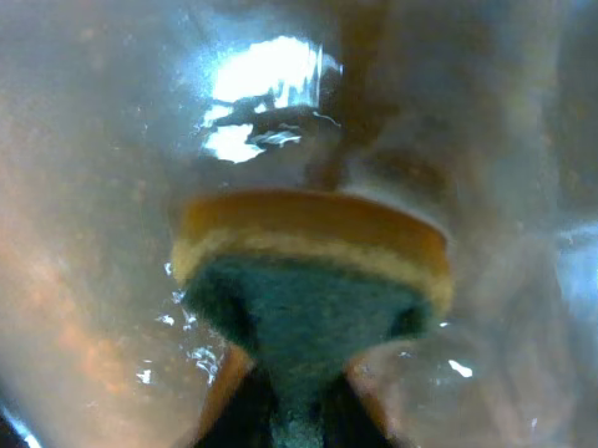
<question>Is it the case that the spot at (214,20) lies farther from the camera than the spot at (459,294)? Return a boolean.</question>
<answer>False</answer>
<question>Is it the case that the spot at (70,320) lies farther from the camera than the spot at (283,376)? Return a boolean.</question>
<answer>True</answer>
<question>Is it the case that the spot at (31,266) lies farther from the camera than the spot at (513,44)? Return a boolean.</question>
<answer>True</answer>
